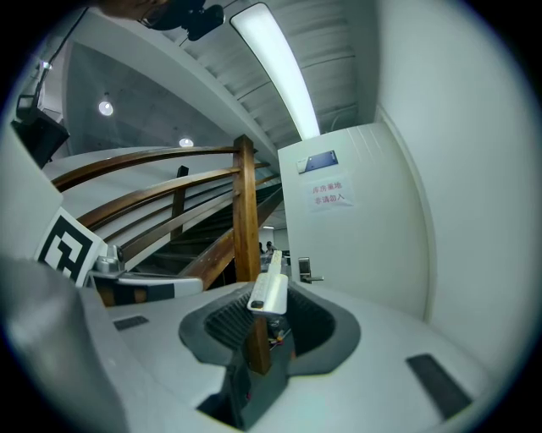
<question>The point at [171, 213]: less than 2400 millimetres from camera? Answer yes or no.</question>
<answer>yes</answer>
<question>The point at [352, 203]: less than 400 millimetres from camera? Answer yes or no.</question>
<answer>no</answer>
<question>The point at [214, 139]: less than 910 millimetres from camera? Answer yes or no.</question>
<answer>no</answer>
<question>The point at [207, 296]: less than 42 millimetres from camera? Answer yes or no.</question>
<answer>no</answer>
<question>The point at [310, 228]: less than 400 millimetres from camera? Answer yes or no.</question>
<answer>no</answer>
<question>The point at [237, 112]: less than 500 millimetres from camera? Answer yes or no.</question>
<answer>no</answer>
